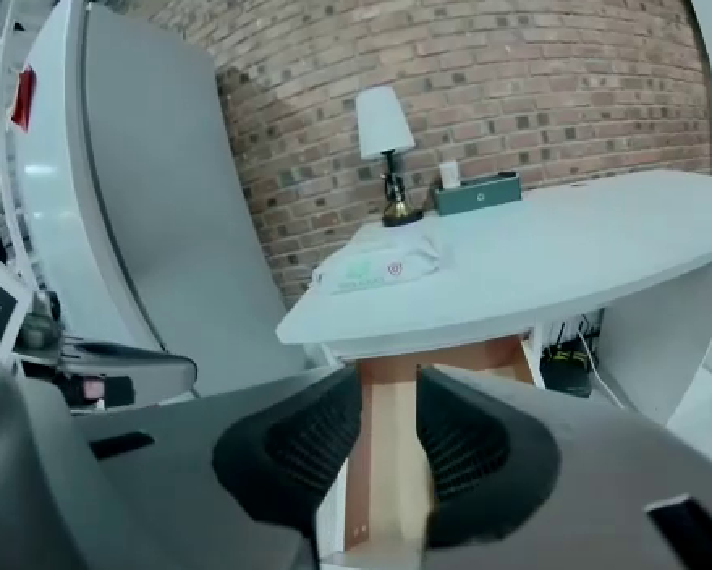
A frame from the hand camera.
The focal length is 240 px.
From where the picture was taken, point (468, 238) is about 44.3 centimetres away.
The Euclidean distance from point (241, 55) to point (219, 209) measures 61.2 centimetres.
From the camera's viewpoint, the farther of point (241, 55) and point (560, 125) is point (241, 55).
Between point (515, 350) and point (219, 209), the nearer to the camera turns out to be point (515, 350).
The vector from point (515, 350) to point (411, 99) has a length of 77.1 centimetres.
